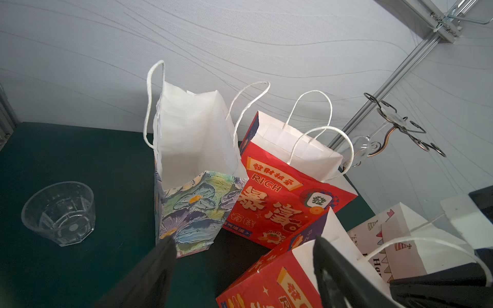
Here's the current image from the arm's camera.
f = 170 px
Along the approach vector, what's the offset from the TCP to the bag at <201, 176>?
Approx. 4.4 in.
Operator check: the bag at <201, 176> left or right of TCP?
That's left.
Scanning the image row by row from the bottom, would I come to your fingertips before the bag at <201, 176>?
Yes.
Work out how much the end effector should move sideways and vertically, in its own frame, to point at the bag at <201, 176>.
Go 2.0 in left and 1.4 in down.
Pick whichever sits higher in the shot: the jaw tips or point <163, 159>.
In the shot, point <163, 159> appears higher than the jaw tips.
